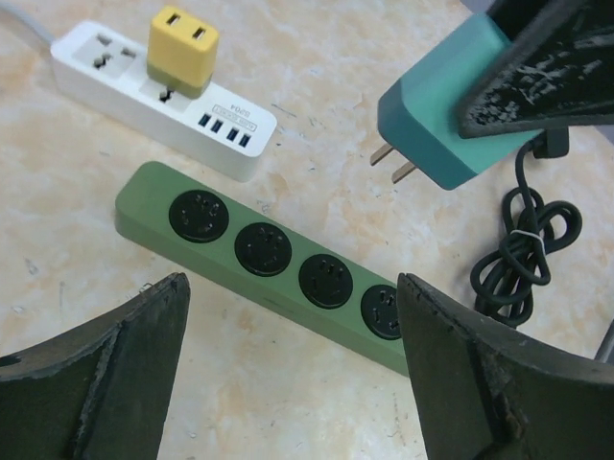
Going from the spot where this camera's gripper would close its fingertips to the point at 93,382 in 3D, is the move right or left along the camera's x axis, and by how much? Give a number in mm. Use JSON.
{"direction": "left", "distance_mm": 35}

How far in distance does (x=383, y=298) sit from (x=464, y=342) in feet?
0.603

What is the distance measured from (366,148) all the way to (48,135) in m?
0.251

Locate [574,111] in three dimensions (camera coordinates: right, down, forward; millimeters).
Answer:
(77, -34, 121)

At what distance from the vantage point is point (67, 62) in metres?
0.269

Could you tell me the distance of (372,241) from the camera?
331 millimetres

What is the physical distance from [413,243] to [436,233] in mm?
28

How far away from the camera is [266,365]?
0.257m

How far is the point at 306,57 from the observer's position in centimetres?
40.3

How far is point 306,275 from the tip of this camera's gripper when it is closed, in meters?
0.113

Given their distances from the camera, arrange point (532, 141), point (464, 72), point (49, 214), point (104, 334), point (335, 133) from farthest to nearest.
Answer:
point (532, 141)
point (335, 133)
point (49, 214)
point (464, 72)
point (104, 334)

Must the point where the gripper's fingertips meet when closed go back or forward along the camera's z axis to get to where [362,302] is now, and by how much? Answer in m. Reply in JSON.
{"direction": "forward", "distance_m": 0.118}

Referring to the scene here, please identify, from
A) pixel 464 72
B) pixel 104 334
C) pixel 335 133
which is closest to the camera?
pixel 104 334

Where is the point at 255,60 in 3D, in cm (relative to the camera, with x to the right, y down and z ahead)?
(-4.7, -15.5, 37.6)

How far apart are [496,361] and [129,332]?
0.257 ft

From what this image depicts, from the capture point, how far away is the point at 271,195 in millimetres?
316

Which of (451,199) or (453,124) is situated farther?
(451,199)

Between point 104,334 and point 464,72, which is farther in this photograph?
point 464,72

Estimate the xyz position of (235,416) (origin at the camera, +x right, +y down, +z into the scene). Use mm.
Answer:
(-42, 108, 238)

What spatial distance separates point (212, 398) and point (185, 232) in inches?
3.86

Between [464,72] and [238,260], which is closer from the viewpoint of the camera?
[464,72]

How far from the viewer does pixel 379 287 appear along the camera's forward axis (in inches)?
10.89

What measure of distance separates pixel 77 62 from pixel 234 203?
0.144 m

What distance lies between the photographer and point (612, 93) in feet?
0.379

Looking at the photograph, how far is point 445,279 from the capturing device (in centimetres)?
33.9

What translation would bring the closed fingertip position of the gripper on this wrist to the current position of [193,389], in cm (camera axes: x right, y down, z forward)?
(-6.0, 7.3, 8.7)

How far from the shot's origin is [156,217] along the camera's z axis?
0.803 feet
